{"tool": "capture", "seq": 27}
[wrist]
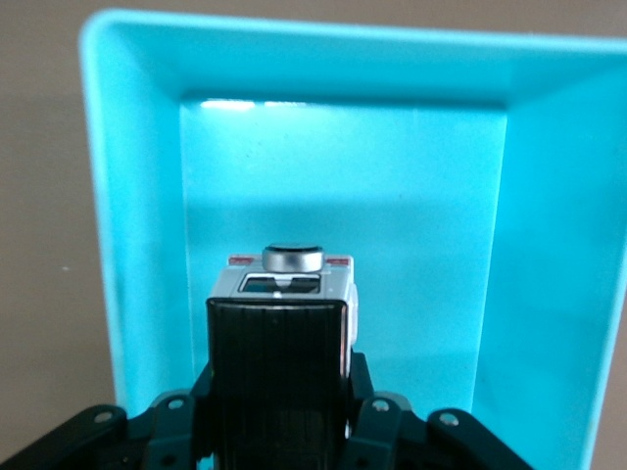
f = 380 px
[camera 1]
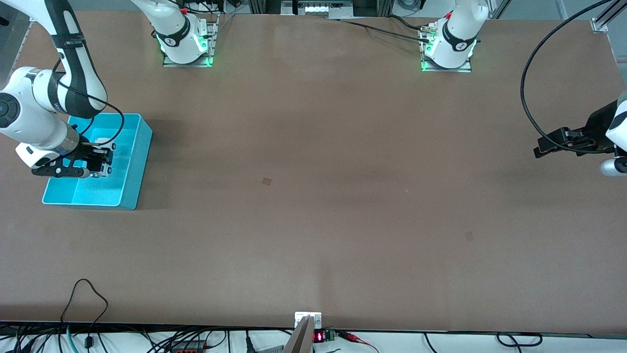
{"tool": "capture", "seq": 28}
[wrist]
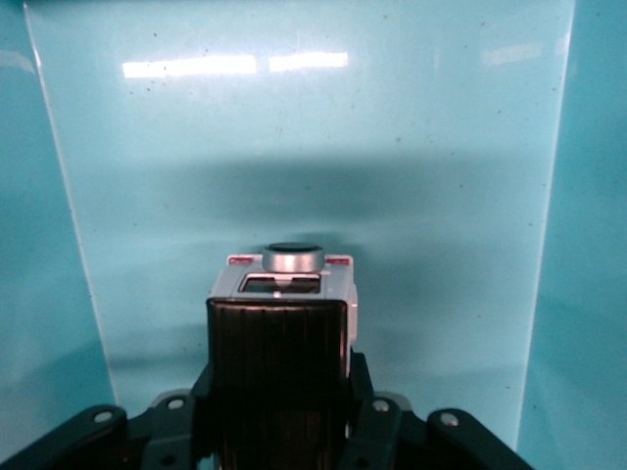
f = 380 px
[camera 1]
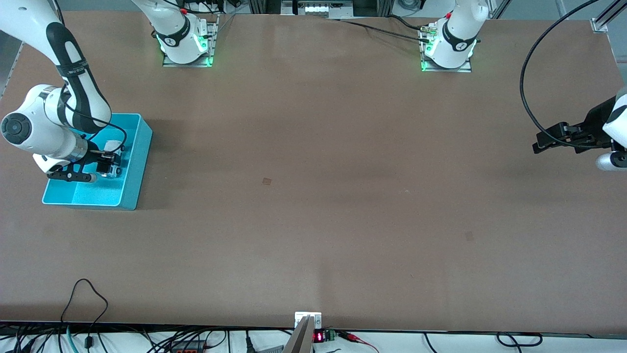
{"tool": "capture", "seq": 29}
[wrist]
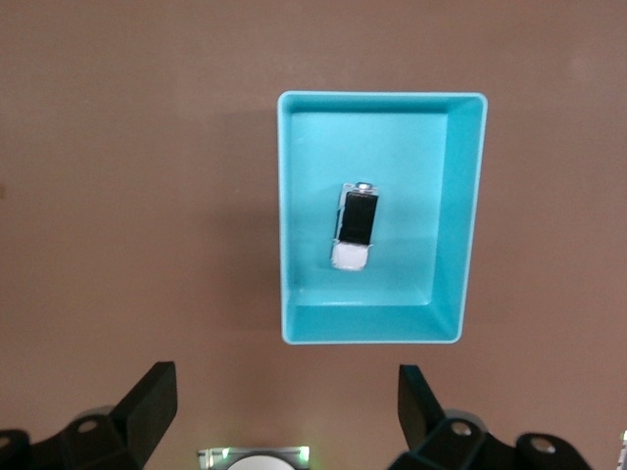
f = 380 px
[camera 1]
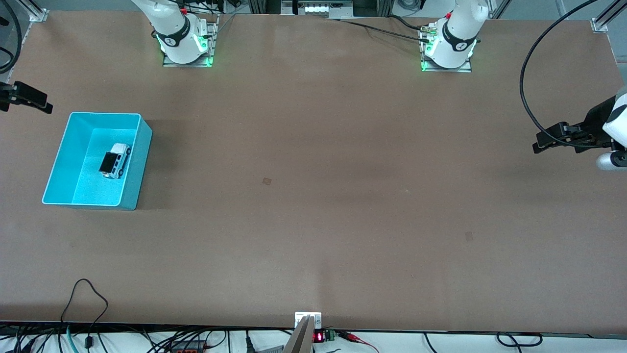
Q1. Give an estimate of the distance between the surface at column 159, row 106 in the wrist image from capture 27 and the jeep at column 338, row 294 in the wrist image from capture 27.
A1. Approximately 15.6 cm.

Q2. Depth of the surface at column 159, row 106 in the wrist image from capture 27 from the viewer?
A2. Approximately 20.6 cm.

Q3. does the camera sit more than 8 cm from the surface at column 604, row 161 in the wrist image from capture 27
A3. Yes.

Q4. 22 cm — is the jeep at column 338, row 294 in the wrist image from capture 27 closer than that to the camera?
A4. Yes.

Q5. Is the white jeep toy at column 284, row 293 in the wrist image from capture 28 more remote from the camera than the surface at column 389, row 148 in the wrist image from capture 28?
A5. No.

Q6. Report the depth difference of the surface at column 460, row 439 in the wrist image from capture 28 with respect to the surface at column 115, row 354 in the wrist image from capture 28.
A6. Approximately -8.8 cm.

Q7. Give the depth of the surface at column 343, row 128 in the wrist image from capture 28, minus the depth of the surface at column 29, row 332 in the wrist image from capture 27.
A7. -9.2 cm.

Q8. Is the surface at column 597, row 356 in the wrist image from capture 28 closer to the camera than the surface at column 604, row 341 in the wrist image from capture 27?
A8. Yes.

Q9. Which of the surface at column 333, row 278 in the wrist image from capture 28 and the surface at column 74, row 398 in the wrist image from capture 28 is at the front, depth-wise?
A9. The surface at column 333, row 278 in the wrist image from capture 28.

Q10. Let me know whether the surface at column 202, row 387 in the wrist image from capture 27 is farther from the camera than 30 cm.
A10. No.

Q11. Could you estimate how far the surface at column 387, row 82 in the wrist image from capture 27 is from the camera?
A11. Approximately 21.8 cm.

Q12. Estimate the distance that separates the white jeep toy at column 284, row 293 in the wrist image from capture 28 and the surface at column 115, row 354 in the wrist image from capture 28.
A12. Approximately 11.8 cm.

